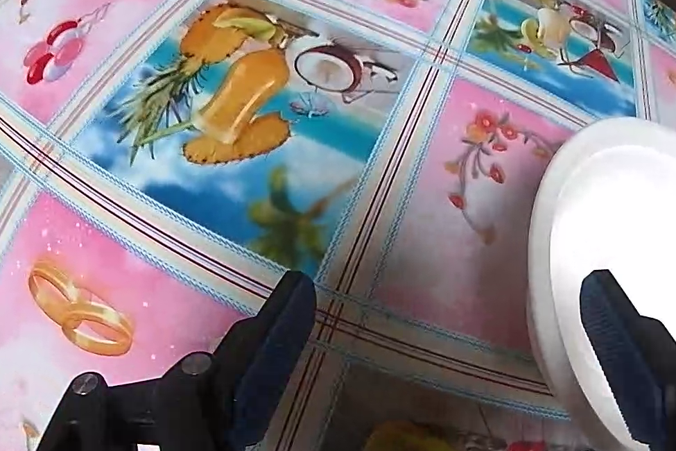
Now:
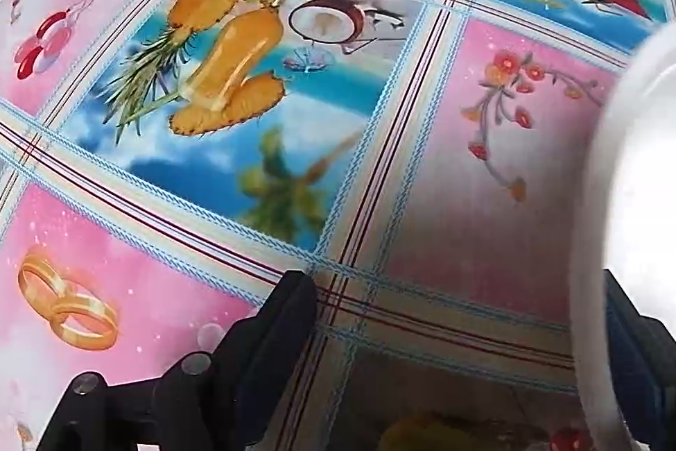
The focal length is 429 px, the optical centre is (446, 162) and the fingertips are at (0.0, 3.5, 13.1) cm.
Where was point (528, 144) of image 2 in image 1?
[500, 197]
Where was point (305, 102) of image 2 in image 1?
[308, 144]
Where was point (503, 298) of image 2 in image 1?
[473, 328]
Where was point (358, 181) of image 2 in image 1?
[353, 220]
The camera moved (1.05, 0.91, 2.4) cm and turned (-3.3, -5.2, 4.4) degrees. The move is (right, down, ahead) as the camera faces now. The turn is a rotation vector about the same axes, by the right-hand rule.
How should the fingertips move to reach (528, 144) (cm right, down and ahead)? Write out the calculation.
Same point in image 1: (500, 197)
Lens distortion: small
Corrected for the turn = (500, 197) rotated by (3.3, 5.2, -4.4) degrees = (542, 167)
Shift in y = 167 - 144 = 23 px
Pixels from centre = 167 - 162 = 5 px
Depth = (focal length * move down - pixels from centre * move ahead) / shift = (429 * 0.91 - 5 * 2.4) / 23 = (390.39 - 12) / 23 = 378.39 / 23 = 16.5 cm
Right of the camera = (x - centre x) * depth / focal length = (528 - 446) * 16.5 / 429 = 3.2 cm
Down from the camera = (y - centre y) * depth / focal length = (144 - 162) * 16.5 / 429 = -0.7 cm
From the fingertips = (right, down, depth) - fingertips = (3.2, -0.7, 16.5) - (0.0, 3.5, 13.1) = (3.2, -4.2, 3.4) cm
Between the fingers? no
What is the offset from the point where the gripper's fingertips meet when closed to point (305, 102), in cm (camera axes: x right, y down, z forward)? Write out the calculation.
Same point in image 1: (308, 144)
Lens distortion: small
Corrected for the turn = (308, 144) rotated by (3.3, 5.2, -4.4) degrees = (348, 129)
Shift in x = 348 - 305 = 43 px
Pixels from centre = 348 - 446 = -98 px
Depth = (focal length * move right - pixels from centre * move ahead) / shift = (429 * 1.05 - (-98) * 2.4) / 43 = (450.45 - (-235.2)) / 43 = 685.65 / 43 = 15.9 cm
Right of the camera ~ -5.5 cm
Down from the camera ~ -2.4 cm
From the fingertips = (right, down, depth) - fingertips = (-5.5, -2.4, 15.9) - (0.0, 3.5, 13.1) = (-5.5, -5.9, 2.8) cm
Between the fingers? no
